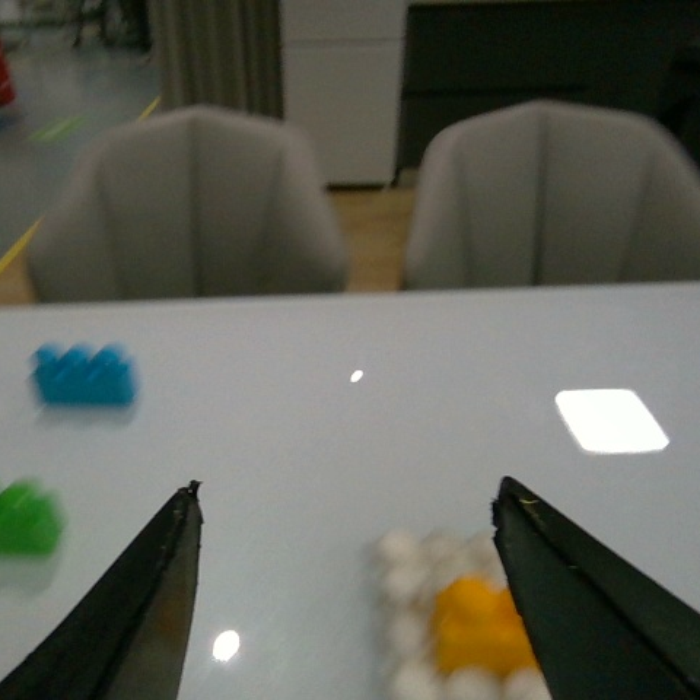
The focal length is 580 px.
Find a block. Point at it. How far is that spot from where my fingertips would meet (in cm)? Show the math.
Where the fingertips would meet: pixel (329, 480), depth ~ 10.2 cm
Block: pixel (79, 375), depth ~ 57.0 cm
Ahead = object depth - fingertip depth = 57.0 - 10.2 = 46.8 cm
Right of the fingertips ~ -20.4 cm
Down from the fingertips ~ -0.4 cm
Straight-line distance = sqrt(ahead**2 + right**2 + down**2) = sqrt(46.8**2 + (-20.4)**2 + (-0.4)**2) = 51.1 cm
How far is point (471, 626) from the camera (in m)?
0.333
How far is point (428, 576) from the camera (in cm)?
39.7
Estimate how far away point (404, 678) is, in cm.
35.5
